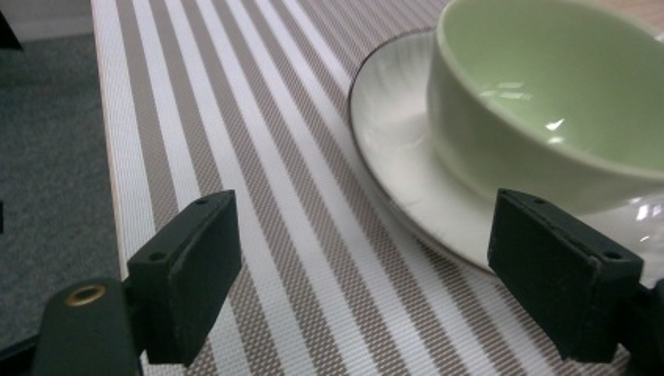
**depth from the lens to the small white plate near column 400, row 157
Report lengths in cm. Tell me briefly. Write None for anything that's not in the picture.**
Maybe 19.9cm.

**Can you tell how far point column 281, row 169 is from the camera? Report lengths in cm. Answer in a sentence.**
The depth is 18.3cm.

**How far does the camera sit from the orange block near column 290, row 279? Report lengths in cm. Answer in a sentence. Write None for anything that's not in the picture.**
None

